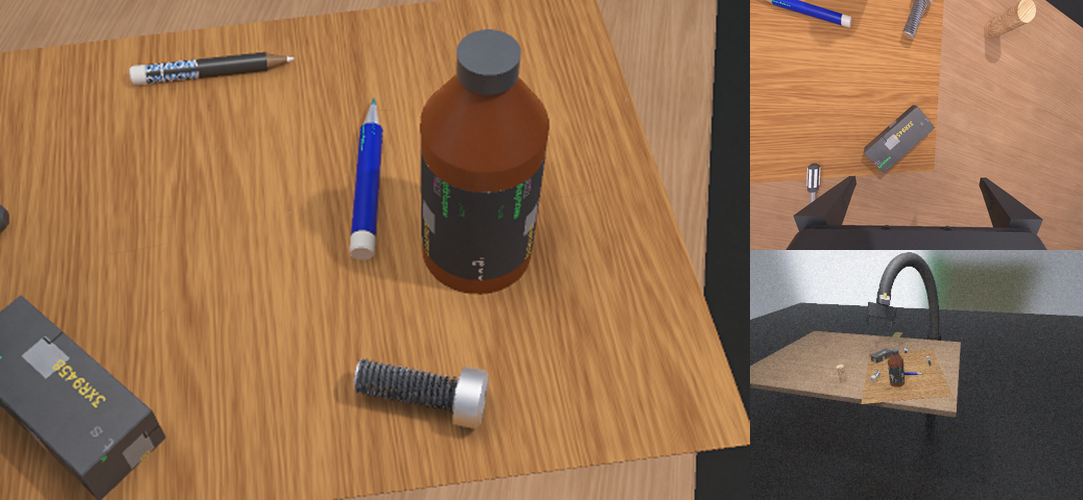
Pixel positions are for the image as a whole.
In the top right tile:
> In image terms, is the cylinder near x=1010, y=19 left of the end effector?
no
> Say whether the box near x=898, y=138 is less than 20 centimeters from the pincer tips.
yes
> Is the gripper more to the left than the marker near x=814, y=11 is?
no
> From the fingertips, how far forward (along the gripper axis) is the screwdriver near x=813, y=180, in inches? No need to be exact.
about 4 inches
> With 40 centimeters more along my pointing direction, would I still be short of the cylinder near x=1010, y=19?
no
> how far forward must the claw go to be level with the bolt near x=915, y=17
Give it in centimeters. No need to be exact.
about 18 centimeters
